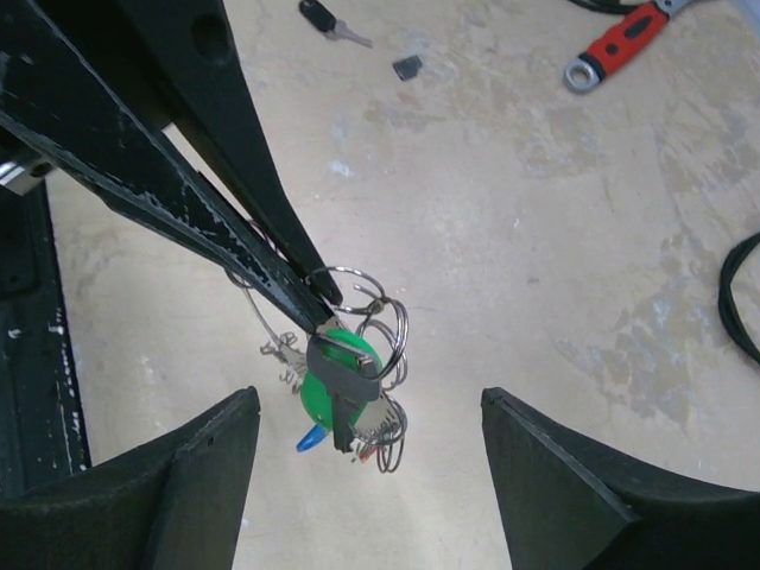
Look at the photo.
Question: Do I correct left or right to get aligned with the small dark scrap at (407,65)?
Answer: right

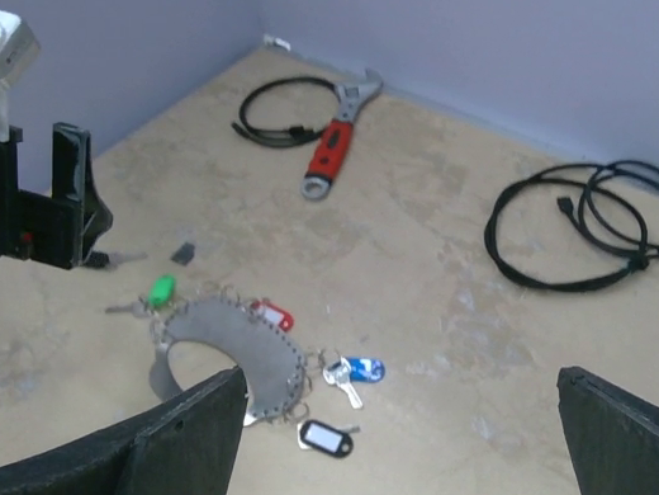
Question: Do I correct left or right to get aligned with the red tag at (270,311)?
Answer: left

